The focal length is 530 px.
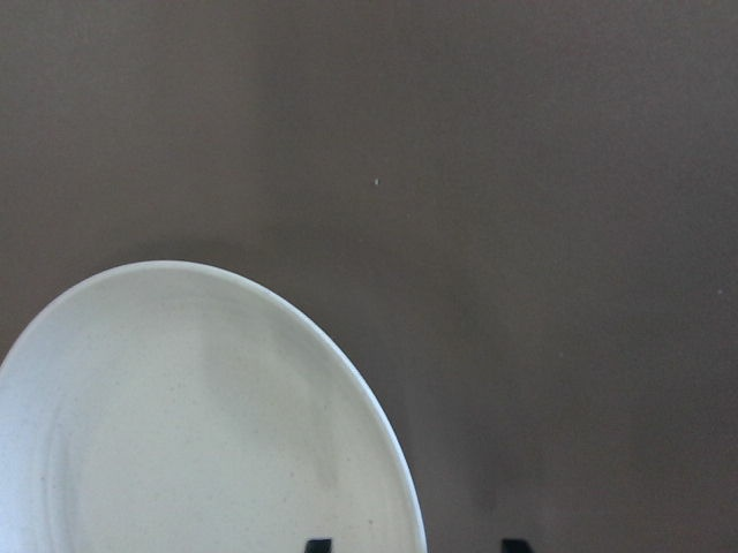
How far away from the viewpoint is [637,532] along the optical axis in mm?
166

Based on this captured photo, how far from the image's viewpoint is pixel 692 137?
162 millimetres

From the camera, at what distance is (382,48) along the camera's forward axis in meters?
0.195

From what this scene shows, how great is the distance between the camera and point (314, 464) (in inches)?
7.63

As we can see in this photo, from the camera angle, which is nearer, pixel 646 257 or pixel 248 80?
pixel 646 257

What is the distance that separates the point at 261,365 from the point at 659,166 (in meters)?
0.151

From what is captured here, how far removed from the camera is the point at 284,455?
0.199 m

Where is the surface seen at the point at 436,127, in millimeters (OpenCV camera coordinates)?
(23, -52, 188)

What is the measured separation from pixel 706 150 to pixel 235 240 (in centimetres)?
16.6

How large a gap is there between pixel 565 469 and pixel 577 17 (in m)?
0.147

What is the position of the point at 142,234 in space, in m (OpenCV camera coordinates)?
(-0.098, -0.017, 0.229)

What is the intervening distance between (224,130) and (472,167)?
102mm

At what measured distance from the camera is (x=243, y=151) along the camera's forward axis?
21.3 cm

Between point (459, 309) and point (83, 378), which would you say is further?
point (83, 378)

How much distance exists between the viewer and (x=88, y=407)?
0.229m

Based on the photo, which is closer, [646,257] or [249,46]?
[646,257]

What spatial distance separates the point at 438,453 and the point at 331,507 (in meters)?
0.044

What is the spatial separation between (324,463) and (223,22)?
178 millimetres

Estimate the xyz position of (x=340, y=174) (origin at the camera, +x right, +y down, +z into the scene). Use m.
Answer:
(-0.011, -0.038, 0.200)

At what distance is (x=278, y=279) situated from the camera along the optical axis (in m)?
0.208

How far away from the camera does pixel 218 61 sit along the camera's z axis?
218 mm

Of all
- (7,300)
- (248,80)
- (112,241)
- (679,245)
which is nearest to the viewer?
(679,245)

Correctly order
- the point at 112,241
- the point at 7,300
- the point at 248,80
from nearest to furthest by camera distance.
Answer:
the point at 248,80 < the point at 112,241 < the point at 7,300
